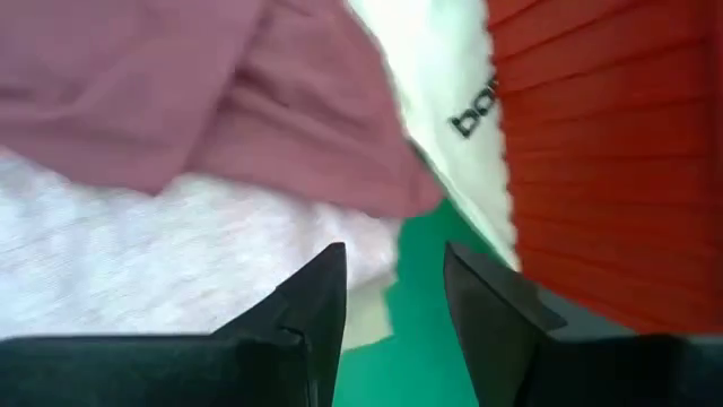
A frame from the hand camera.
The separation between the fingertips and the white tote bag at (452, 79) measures 0.279 m.
